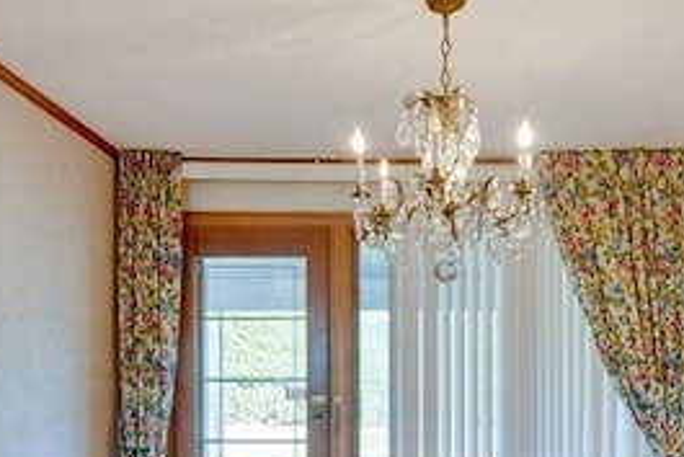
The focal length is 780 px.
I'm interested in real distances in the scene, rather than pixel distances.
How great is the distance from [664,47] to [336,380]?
254 cm

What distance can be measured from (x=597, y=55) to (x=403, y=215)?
1.16 m

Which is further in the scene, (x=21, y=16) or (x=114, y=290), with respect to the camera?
(x=114, y=290)

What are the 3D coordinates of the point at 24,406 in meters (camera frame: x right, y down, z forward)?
(-1.40, 0.81, 3.53)

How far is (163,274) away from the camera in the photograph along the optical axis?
448 centimetres

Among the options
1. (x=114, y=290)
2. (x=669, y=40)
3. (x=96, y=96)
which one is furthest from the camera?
(x=114, y=290)

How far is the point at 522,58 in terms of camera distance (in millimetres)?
3160

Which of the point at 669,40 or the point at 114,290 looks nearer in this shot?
the point at 669,40

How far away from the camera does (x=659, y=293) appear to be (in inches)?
165

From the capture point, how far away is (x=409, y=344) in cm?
442

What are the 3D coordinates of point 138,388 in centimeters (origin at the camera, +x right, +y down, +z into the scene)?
(-112, 91, 435)

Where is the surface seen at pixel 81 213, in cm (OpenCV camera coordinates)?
(-133, -5, 421)

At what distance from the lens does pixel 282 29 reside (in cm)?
297

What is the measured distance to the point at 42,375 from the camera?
12.2 feet

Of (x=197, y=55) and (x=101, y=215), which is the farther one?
(x=101, y=215)

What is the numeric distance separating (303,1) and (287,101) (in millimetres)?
1012

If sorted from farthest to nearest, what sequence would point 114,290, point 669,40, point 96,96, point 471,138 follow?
1. point 114,290
2. point 96,96
3. point 669,40
4. point 471,138

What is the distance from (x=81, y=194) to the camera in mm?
4231

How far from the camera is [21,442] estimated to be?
3.48 meters

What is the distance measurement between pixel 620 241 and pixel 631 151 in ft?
1.69

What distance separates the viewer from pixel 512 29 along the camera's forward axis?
2.91m

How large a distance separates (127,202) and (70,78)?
3.67 ft

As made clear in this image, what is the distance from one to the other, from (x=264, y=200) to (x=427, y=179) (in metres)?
2.43
